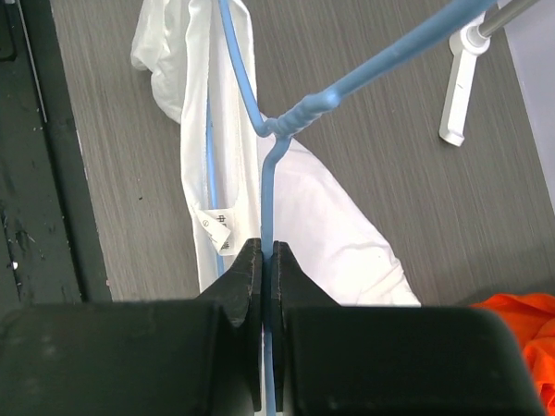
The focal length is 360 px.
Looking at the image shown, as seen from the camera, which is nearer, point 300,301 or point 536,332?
point 300,301

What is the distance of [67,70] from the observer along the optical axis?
1.421 feet

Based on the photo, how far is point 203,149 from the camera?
0.192 meters

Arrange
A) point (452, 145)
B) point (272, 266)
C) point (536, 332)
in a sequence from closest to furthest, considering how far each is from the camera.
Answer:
point (272, 266)
point (536, 332)
point (452, 145)

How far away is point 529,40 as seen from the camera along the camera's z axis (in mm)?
596

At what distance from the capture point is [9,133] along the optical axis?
40.9 centimetres

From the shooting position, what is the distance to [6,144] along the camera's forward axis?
407mm

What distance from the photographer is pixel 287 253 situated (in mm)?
122

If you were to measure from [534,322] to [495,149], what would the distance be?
29.7 cm

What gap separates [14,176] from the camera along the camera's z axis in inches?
16.01

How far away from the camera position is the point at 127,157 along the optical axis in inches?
17.41

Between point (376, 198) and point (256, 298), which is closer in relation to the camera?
point (256, 298)

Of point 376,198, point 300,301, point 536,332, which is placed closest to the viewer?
point 300,301

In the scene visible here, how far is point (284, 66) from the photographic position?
0.508 meters

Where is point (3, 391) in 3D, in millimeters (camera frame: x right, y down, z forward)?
(-23, 15, 30)

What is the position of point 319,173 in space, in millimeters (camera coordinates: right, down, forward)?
(56, -46, 484)

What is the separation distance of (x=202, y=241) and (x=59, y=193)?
12.67 inches

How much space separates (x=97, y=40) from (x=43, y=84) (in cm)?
8.5

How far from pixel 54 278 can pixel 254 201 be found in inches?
13.87

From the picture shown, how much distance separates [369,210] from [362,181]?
43 millimetres

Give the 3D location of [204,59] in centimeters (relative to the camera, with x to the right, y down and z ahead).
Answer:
(-3.6, -7.4, 18.0)

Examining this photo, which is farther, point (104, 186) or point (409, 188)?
point (409, 188)

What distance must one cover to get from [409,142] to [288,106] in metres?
0.197
